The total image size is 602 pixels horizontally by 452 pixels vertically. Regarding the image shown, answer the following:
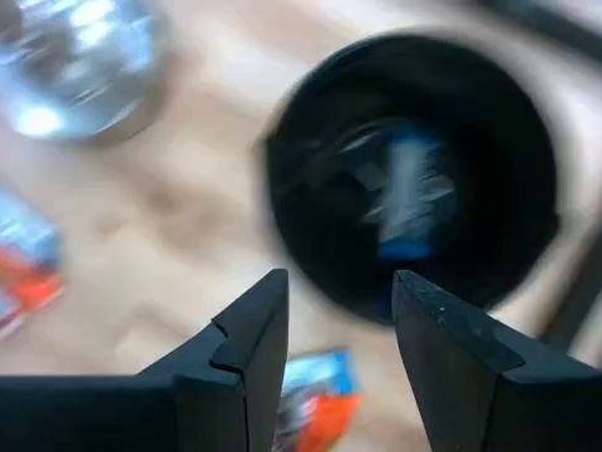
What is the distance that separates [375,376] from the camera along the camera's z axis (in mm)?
314

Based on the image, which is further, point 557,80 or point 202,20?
point 202,20

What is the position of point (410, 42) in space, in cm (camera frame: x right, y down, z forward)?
(5.4, -9.0, 19.7)

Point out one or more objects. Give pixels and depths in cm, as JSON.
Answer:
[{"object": "black cup", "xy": [417, 176], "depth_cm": 28.8}]

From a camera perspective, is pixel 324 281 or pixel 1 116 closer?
pixel 324 281

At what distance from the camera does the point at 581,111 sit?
292 millimetres

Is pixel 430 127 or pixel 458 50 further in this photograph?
pixel 430 127

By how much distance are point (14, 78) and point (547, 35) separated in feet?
1.27

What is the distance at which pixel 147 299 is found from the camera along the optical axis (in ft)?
1.09

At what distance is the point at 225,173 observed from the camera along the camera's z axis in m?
0.32

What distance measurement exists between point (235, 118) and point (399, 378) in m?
0.24

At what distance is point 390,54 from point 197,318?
23.8 centimetres

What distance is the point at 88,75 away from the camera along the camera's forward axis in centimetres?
28.1

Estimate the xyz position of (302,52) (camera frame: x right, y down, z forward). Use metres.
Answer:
(0.002, -0.134, 0.313)

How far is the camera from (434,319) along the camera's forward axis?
77 mm

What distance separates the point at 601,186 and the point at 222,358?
0.33 meters

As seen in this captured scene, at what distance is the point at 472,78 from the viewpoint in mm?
221

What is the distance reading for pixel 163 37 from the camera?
12.07 inches
